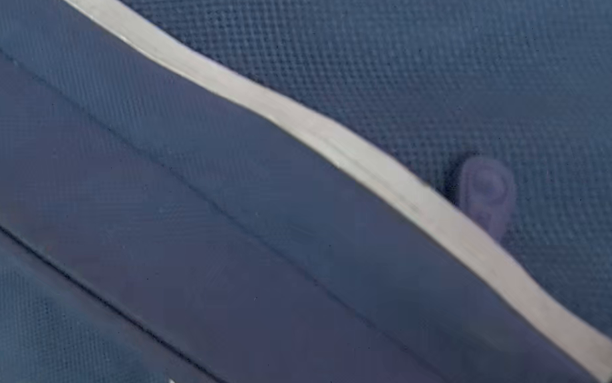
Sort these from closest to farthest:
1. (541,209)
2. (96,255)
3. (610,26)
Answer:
(96,255) < (541,209) < (610,26)

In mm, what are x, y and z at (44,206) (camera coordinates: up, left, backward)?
(-2, 53, -82)

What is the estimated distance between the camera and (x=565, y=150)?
117mm

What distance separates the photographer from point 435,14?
0.412 ft

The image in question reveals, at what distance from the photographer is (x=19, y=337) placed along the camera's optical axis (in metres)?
0.089

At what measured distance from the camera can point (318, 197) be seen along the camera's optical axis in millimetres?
98

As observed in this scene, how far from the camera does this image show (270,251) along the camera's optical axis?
0.313ft

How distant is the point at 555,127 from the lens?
119mm

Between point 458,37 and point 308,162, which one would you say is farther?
point 458,37

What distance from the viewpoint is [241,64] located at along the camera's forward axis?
4.11 inches

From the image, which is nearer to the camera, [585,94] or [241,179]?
[241,179]

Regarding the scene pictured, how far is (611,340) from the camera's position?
4.22 inches

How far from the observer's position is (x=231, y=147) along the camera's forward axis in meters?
0.096

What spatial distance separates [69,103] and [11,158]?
0.017 meters

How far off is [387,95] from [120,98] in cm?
5.9

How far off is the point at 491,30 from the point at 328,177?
0.056 m

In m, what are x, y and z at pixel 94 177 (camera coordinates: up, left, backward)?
(0.003, 0.044, -0.088)

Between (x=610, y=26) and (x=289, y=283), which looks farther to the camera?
(x=610, y=26)

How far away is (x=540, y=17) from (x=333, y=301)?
0.084 meters

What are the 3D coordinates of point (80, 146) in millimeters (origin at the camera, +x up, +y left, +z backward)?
(10, 48, -90)

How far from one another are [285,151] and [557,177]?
57 millimetres

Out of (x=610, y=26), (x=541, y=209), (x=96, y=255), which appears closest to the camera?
(x=96, y=255)

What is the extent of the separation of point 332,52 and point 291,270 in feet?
0.160
